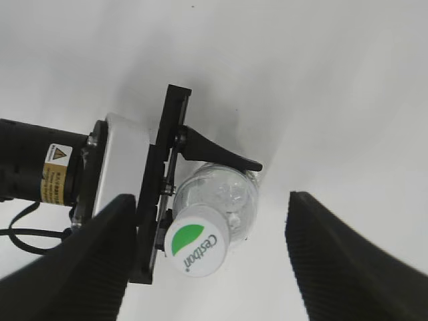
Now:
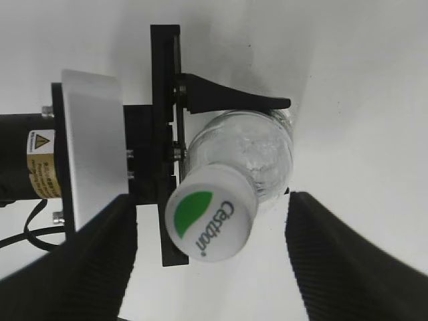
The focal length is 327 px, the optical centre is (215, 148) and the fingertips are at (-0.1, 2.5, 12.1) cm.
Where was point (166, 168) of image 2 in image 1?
[155, 198]
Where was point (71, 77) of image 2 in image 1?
[117, 120]
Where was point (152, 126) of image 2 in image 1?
[153, 162]
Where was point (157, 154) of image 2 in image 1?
[154, 187]
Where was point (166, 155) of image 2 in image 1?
[159, 188]
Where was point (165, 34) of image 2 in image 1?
[179, 94]
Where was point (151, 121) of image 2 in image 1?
[153, 158]
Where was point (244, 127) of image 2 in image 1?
[225, 180]
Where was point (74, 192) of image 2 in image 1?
[98, 204]
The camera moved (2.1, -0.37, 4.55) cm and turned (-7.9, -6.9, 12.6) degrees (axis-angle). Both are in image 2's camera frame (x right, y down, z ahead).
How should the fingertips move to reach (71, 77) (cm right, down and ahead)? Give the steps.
Same point in image 1: (117, 120)
Lens distortion: small
With the camera's turn undone = (117, 120) rotated by (7.9, 6.9, -12.6) degrees = (149, 93)
Parallax in x = 149 − 71 = 78 px
Pixels from centre = 149 − 215 = -66 px
Depth = (focal length × move right − pixels from centre × move ahead) / parallax = (327 × 2.1 − (-66) × 4.55) / 78 = (686.7 − (-300.3)) / 78 = 987 / 78 = 12.7 cm
Right of the camera = (x − centre x) × depth / focal length = (71 − 215) × 12.7 / 327 = -5.6 cm
Down from the camera = (y − centre y) × depth / focal length = (77 − 148) × 12.7 / 327 = -2.8 cm
From the fingertips = (right, down, depth) − fingertips = (-5.6, -2.8, 12.7) − (-0.1, 2.5, 12.1) = (-5.5, -5.3, 0.6) cm
If I closed now, would that point be between the fingertips? no
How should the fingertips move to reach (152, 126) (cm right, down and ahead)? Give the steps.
Same point in image 1: (153, 162)
Lens distortion: small
With the camera's turn undone = (153, 162) rotated by (7.9, 6.9, -12.6) degrees = (192, 126)
Parallax in x = 192 − 152 = 40 px
Pixels from centre = 192 − 215 = -23 px
Depth = (focal length × move right − pixels from centre × move ahead) / parallax = (327 × 2.1 − (-23) × 4.55) / 40 = (686.7 − (-104.65)) / 40 = 791.35 / 40 = 19.8 cm
Right of the camera = (x − centre x) × depth / focal length = (152 − 215) × 19.8 / 327 = -3.8 cm
Down from the camera = (y − centre y) × depth / focal length = (126 − 148) × 19.8 / 327 = -1.3 cm
From the fingertips = (right, down, depth) − fingertips = (-3.8, -1.3, 19.8) − (-0.1, 2.5, 12.1) = (-3.7, -3.8, 7.7) cm
If I closed now, would that point be between the fingertips? no
